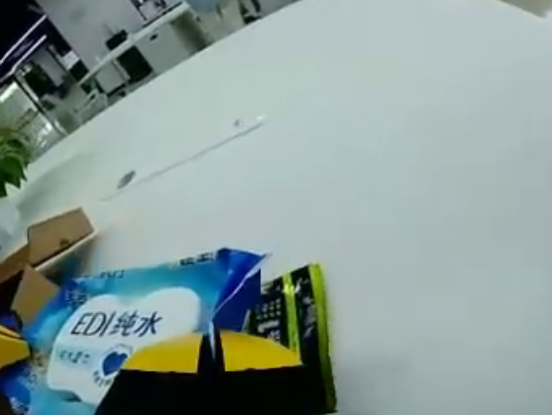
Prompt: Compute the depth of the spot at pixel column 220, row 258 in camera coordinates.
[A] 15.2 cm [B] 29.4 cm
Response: A

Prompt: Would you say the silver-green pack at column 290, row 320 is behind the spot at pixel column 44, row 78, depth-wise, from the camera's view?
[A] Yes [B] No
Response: B

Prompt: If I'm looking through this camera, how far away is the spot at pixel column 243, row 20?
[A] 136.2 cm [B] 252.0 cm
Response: B

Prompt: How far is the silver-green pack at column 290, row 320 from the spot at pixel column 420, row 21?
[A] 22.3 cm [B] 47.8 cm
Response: B

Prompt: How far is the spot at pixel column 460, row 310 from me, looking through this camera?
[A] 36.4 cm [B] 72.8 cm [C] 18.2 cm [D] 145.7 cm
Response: C

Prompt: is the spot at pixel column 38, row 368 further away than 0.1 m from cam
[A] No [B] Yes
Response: B

